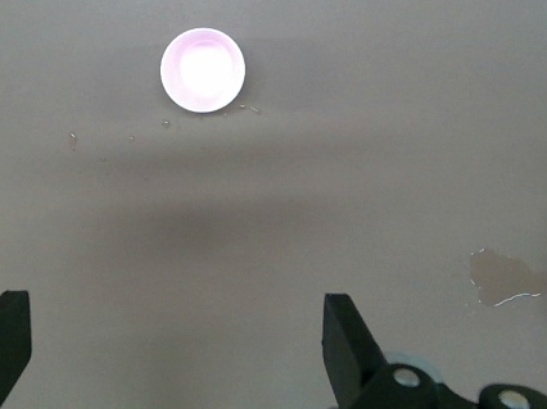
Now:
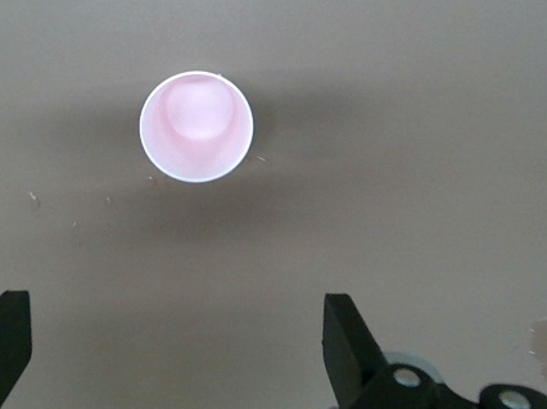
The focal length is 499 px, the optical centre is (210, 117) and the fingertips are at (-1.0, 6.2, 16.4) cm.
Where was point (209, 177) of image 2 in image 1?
[212, 108]
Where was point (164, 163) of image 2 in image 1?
[178, 99]
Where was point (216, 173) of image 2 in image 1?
[217, 106]
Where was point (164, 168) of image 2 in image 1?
[178, 102]
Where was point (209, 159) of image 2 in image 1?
[212, 101]
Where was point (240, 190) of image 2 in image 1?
[236, 134]
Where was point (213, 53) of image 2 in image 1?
[218, 23]
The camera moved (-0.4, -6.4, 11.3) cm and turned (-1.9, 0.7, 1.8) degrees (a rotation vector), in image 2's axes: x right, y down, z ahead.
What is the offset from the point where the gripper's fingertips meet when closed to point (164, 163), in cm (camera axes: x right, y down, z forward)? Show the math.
Match in image 1: (178, 99)
Lens distortion: small
Corrected for the turn = (178, 99) rotated by (1.9, -0.7, -1.8) degrees = (171, 83)
Shift in y = 83 - 163 = -80 px
Pixels from centre = 83 - 117 = -34 px
Depth = (focal length * move down - pixels from centre * move ahead) / shift = (499 * (-6.4) - (-34) * 11.3) / (-80) = (-3193.6 - (-384.2)) / (-80) = -2809.4 / (-80) = 35.1 cm
Right of the camera = (x - centre x) * depth / focal length = (164 - 210) * 35.1 / 499 = -3.2 cm
Down from the camera = (y - centre y) * depth / focal length = (163 - 117) * 35.1 / 499 = 3.2 cm
Offset = (right, down, depth) - fingertips = (-3.2, 3.2, 35.1) - (-1.0, 6.2, 16.4) = (-2.2, -3.0, 18.7) cm
Between the fingers? no
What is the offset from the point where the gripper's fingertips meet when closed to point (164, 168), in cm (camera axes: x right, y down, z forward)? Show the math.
Match in image 1: (178, 102)
Lens distortion: small
Corrected for the turn = (178, 102) rotated by (1.9, -0.7, -1.8) degrees = (171, 87)
Shift in y = 87 - 168 = -81 px
Pixels from centre = 87 - 117 = -30 px
Depth = (focal length * move down - pixels from centre * move ahead) / shift = (499 * (-6.4) - (-30) * 11.3) / (-81) = (-3193.6 - (-339)) / (-81) = -2854.6 / (-81) = 35.2 cm
Right of the camera = (x - centre x) * depth / focal length = (164 - 210) * 35.2 / 499 = -3.2 cm
Down from the camera = (y - centre y) * depth / focal length = (168 - 117) * 35.2 / 499 = 3.6 cm
Offset = (right, down, depth) - fingertips = (-3.2, 3.6, 35.2) - (-1.0, 6.2, 16.4) = (-2.2, -2.6, 18.8) cm
Between the fingers? no
